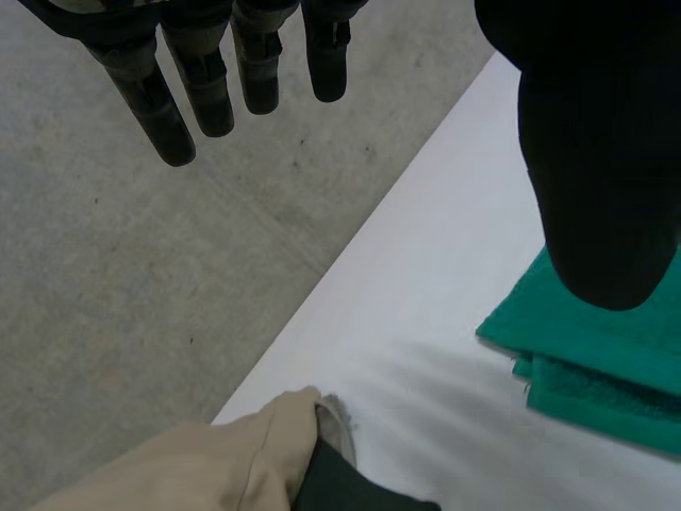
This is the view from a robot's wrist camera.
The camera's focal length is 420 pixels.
Range to the spot at pixel (x=127, y=170)?
(1) 31.5 cm
(2) 56.7 cm
(3) 17.5 cm
2
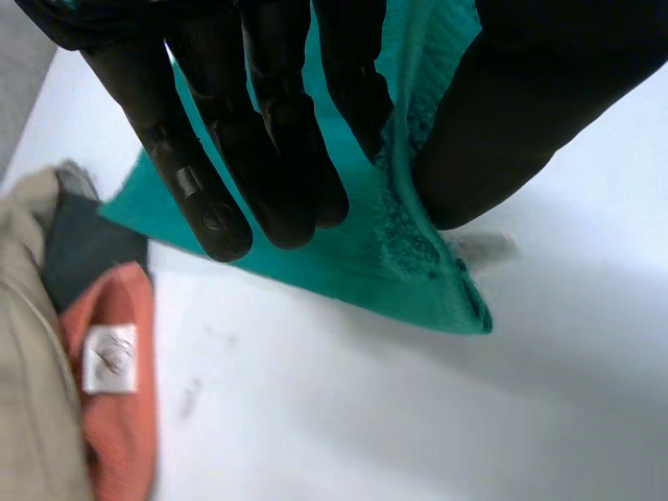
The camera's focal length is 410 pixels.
Range to the spot at pixel (x=52, y=360)?
(1) 50.3 cm
(2) 26.9 cm
2
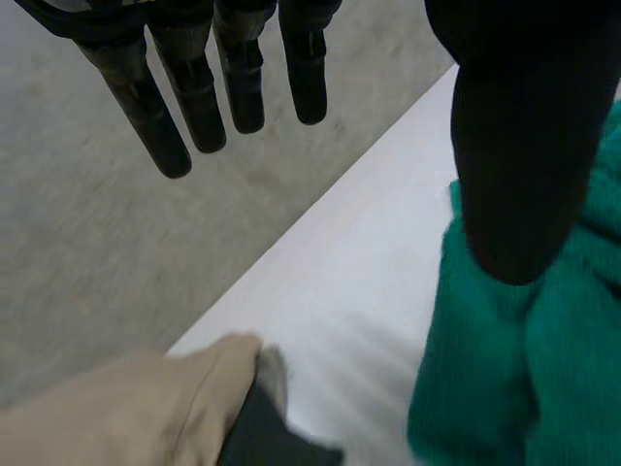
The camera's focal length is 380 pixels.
Range to the spot at pixel (x=396, y=132)?
(1) 113.1 cm
(2) 72.6 cm
(3) 176.2 cm
2
